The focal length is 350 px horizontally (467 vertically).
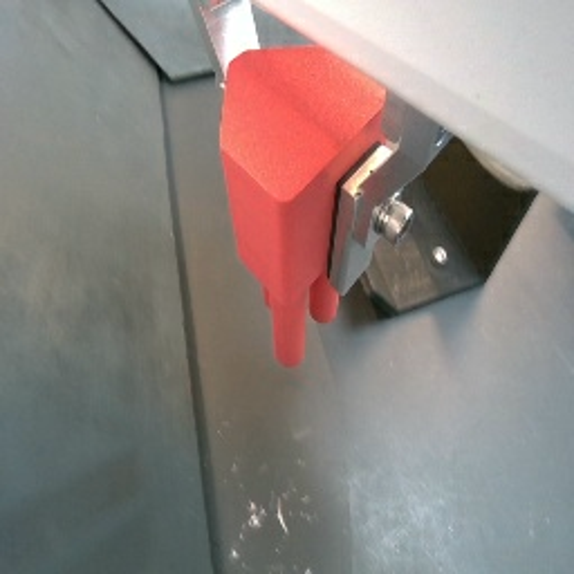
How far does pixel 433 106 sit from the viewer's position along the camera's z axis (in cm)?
6.4

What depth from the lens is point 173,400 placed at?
20.9cm

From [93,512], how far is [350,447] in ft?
0.461

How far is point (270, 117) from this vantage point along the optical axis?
10.9 centimetres

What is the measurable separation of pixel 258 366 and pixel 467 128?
195 millimetres

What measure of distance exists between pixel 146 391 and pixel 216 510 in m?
0.065

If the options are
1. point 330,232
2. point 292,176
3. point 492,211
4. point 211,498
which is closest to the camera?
point 292,176

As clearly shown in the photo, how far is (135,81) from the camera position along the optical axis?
349 millimetres

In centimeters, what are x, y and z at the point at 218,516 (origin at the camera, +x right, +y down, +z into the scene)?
(-3.6, 9.9, 20.0)

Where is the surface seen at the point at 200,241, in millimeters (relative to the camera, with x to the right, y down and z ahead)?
(-66, -29, 291)

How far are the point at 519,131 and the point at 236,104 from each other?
0.081 m

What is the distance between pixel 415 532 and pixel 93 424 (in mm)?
177

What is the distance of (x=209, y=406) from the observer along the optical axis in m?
0.228

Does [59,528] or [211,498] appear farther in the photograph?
[211,498]

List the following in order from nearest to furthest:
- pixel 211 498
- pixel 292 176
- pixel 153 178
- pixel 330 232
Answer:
pixel 292 176 < pixel 330 232 < pixel 211 498 < pixel 153 178

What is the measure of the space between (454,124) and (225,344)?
20.5 centimetres

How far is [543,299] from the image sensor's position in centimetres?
25.9

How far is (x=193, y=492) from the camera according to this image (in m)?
0.191

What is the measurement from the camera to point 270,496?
0.203 m

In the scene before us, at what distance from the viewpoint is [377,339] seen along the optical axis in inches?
9.72

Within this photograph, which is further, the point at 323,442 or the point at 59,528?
the point at 323,442

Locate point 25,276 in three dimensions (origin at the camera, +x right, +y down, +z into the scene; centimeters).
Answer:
(-13.3, -0.4, 18.0)

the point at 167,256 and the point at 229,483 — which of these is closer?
the point at 229,483
